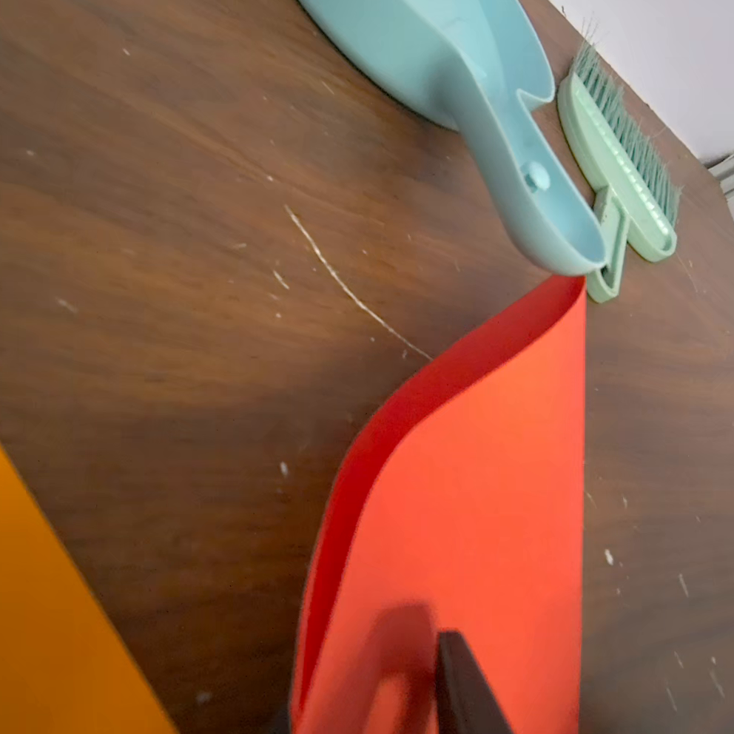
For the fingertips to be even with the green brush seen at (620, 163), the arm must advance 25 cm.
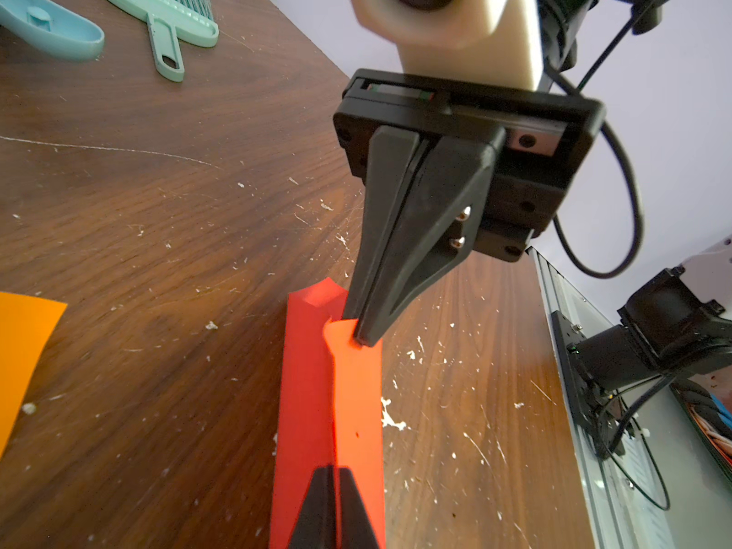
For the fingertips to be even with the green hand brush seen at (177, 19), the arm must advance 32 cm.
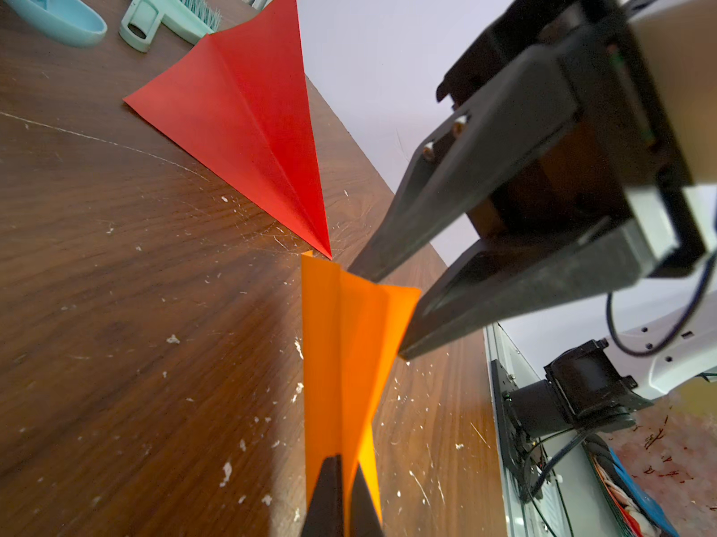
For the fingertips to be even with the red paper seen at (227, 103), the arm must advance 28 cm.
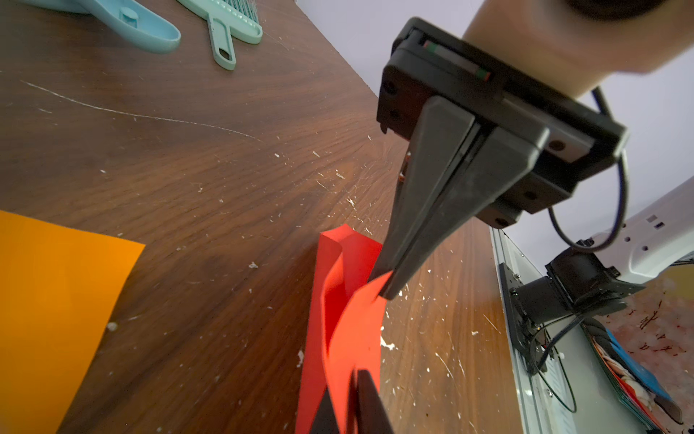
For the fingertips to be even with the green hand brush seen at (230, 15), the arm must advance 32 cm.
